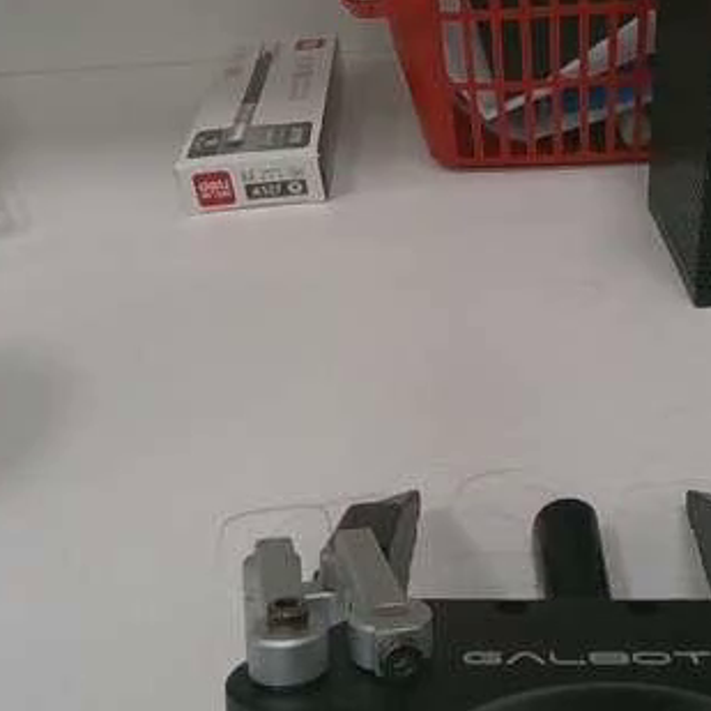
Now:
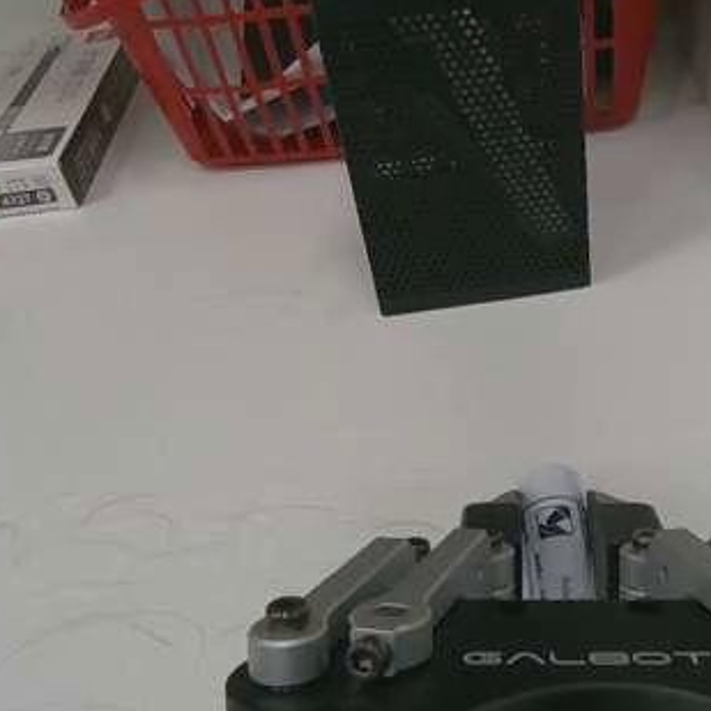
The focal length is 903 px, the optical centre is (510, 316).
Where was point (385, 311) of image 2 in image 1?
[698, 303]
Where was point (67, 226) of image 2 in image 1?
[321, 218]
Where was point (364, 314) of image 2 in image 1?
[674, 305]
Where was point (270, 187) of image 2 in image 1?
[522, 188]
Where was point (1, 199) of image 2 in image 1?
[252, 188]
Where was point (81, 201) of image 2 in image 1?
[328, 195]
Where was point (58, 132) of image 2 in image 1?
[305, 126]
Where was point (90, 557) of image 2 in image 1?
[470, 527]
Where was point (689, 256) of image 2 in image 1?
out of view
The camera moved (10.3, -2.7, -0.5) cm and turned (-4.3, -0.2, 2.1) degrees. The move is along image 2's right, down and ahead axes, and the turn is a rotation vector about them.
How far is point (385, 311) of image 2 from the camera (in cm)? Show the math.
Match in image 1: (698, 303)
Lens distortion: small
Without the rotation = (698, 303) rotated by (4.3, 0.2, -2.1) degrees = (700, 228)
Parallax in x = 700 − 385 = 315 px
Pixels from centre = 700 − 510 = 190 px
Depth = (focal length × move right − pixels from centre × move ahead) ÷ parallax = (903 × 10.3 − 190 × (-0.5)) ÷ 315 = (9300.9 − (-95)) ÷ 315 = 9395.9 ÷ 315 = 29.8 cm
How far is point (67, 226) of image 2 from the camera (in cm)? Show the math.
Match in image 1: (321, 218)
Lens distortion: small
Without the rotation = (321, 218) rotated by (4.3, 0.2, -2.1) degrees = (318, 156)
Parallax in x = 318 − 67 = 251 px
Pixels from centre = 318 − 510 = -192 px
Depth = (focal length × move right − pixels from centre × move ahead) ÷ parallax = (903 × 10.3 − (-192) × (-0.5)) ÷ 251 = (9300.9 − 96) ÷ 251 = 9204.9 ÷ 251 = 36.7 cm
